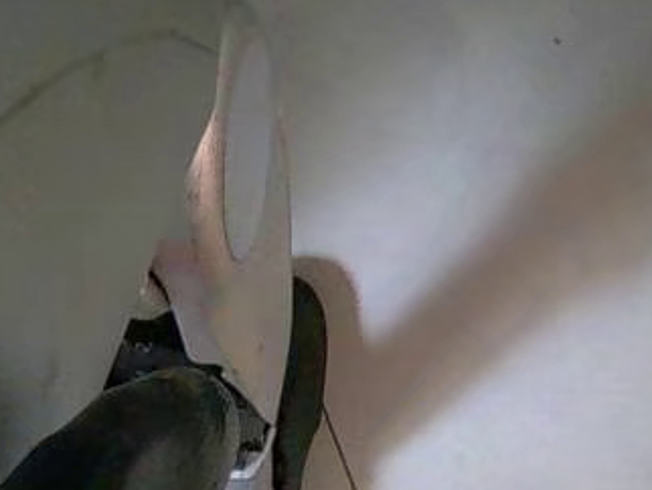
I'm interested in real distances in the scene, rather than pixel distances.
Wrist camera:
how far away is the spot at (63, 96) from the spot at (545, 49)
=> about 446 mm
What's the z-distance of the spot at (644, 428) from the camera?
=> about 506 mm
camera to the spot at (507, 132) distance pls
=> about 515 mm
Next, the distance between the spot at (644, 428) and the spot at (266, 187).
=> about 374 mm
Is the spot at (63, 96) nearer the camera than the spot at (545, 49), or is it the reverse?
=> the spot at (63, 96)
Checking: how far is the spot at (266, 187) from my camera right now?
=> about 240 mm
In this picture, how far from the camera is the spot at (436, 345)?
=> about 519 mm
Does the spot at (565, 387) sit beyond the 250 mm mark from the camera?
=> yep
